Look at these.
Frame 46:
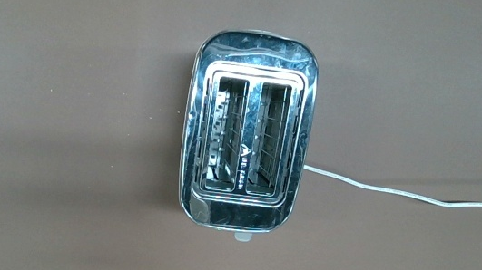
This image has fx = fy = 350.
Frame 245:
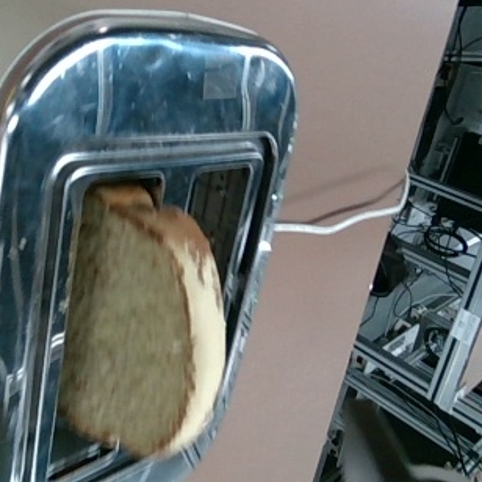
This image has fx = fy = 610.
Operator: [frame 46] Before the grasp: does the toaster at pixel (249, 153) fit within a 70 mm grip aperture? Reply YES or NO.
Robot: NO
